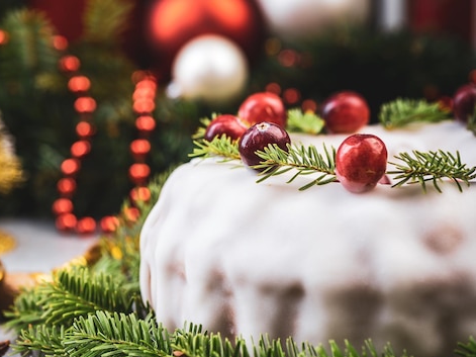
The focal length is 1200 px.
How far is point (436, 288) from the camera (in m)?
0.322
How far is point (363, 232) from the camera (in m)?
0.328
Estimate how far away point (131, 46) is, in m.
0.742
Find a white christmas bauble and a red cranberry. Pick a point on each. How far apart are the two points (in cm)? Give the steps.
White christmas bauble: pixel (209, 70), depth ≈ 59.3 cm
Red cranberry: pixel (361, 162), depth ≈ 33.3 cm
Gap in the image plane ≈ 6.4 cm
Depth gap = 59.3 − 33.3 = 26.0 cm
Distance = √(gap in the image plane² + depth gap²) = √(6.4² + 26.0²) = 26.8 cm
